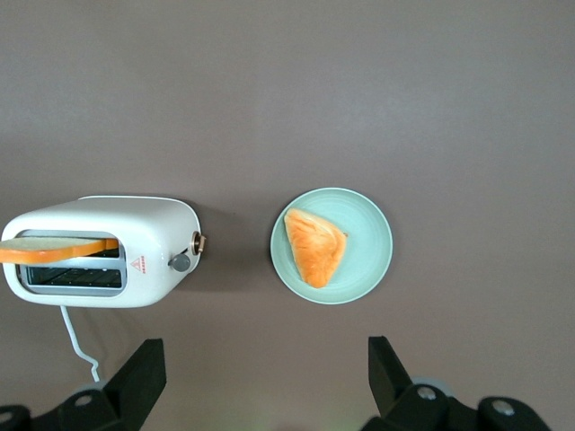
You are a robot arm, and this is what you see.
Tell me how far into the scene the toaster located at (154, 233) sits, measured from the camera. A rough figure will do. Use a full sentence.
The camera is separated from the toaster located at (154, 233) by 441 mm.
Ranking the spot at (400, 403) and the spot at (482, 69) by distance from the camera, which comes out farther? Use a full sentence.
Measured from the camera, the farther of the spot at (400, 403) and the spot at (482, 69) is the spot at (482, 69).
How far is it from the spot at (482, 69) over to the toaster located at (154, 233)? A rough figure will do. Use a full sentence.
The distance separating the spot at (482, 69) and the toaster located at (154, 233) is roughly 538 mm.
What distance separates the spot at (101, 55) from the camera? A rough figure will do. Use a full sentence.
The z-distance from the camera to the spot at (101, 55) is 549 mm.
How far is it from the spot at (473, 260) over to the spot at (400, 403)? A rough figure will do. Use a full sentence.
The actual distance between the spot at (473, 260) and the spot at (400, 403) is close to 565 mm.
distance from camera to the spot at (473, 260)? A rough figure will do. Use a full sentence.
The spot at (473, 260) lies at roughly 581 mm from the camera.
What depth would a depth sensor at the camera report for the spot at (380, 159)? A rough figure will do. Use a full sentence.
The spot at (380, 159) sits 558 mm from the camera.
